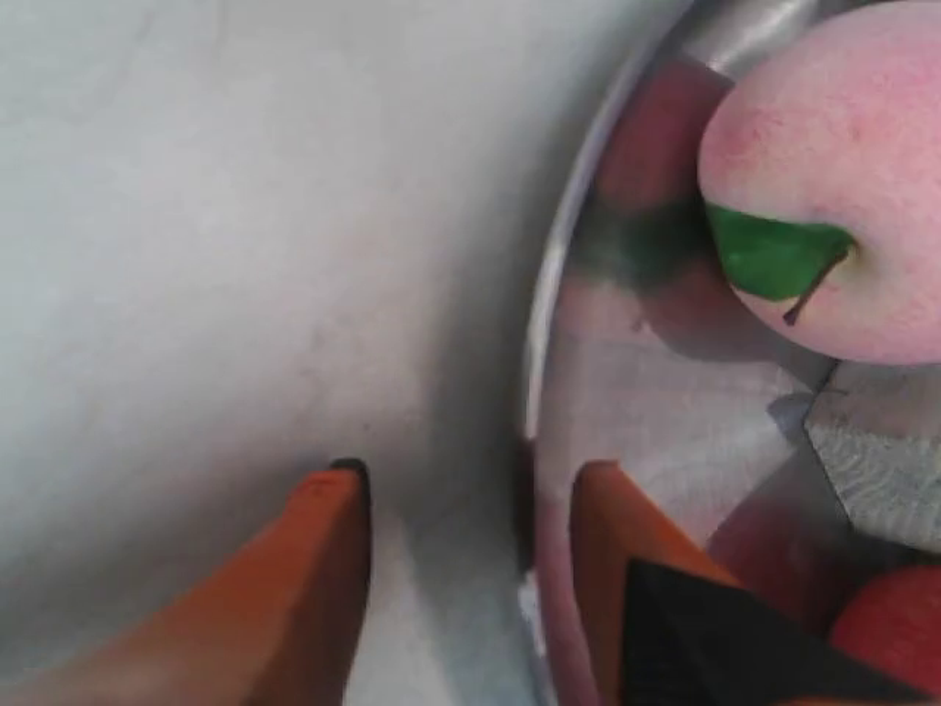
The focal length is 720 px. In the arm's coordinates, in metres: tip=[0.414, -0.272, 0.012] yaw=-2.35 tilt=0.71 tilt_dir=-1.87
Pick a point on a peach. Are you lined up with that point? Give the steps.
Peach: pixel (822, 191)
Where the gripper would land if it went straight down: (430, 493)
Gap right in the picture: about 0.044 m
Gap up in the picture: about 0.053 m
Picture right, in the arm's axes = (cos(yaw), sin(yaw)) = (cos(-2.35), sin(-2.35)) = (-0.703, -0.711)
Picture up, in the arm's axes = (-sin(yaw), cos(yaw)) = (0.711, -0.703)
Move = gap right * picture right + gap up * picture up = 0.044 * (-0.703, -0.711) + 0.053 * (0.711, -0.703) = (0.007, -0.069) m
Goal = tip + move = (0.414, -0.272) + (0.007, -0.069) = (0.421, -0.341) m
Length of the move = sqrt(0.007^2 + (-0.069)^2) = 0.069 m
Lined up (within 0.02 m)? 0.069 >= 0.02, so no
